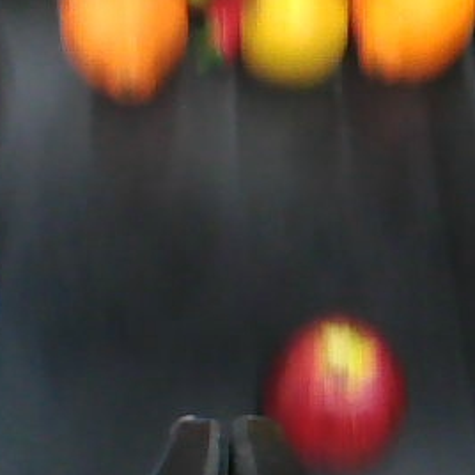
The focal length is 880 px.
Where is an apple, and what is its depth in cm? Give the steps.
Pixel: (337, 389)
Opposite edges: (294, 336), (384, 453)
Size in pixels = √((384 - 294)² + (453 - 336)²) = 148 px
Actual size ≈ 8.1 cm
Distance from the camera = focal length × actual size / size in pixels = 880 × 8.1 / 148 = 48.2 cm
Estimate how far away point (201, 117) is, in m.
0.641
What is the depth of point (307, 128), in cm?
63.3
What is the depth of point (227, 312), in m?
0.546
